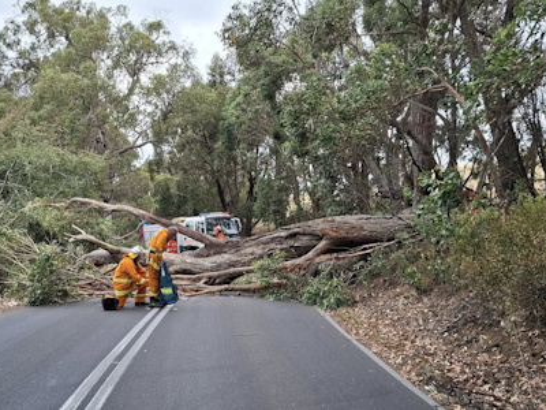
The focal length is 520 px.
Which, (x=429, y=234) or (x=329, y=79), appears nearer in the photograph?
(x=429, y=234)

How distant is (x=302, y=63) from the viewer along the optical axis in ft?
60.3

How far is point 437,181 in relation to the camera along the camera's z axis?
7.63 meters

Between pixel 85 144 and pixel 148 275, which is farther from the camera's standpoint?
pixel 85 144

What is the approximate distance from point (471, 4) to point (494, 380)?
38.3ft

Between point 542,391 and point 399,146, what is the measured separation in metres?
14.4

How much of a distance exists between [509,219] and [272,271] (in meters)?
7.70

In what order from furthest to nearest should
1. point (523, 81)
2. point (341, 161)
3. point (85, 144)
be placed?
point (85, 144)
point (341, 161)
point (523, 81)

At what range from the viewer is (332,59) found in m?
18.2

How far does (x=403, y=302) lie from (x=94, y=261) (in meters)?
9.64

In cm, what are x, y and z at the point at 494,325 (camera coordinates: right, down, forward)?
(274, 150, 652)

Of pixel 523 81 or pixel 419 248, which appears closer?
pixel 523 81

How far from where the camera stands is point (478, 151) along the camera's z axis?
58.4 feet

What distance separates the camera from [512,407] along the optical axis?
178 inches

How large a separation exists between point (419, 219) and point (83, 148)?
2371cm

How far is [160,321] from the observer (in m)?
8.38

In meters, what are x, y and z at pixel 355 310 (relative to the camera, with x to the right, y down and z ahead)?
(1.60, 2.06, 10.14)

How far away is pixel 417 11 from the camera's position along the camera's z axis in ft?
49.1

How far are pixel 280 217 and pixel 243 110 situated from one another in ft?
25.3

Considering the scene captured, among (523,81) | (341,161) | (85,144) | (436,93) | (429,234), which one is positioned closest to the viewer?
(523,81)

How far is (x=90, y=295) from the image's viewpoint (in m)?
12.3

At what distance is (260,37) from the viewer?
14.2 m

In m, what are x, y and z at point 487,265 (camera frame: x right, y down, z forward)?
(2.32, 0.66, 5.70)
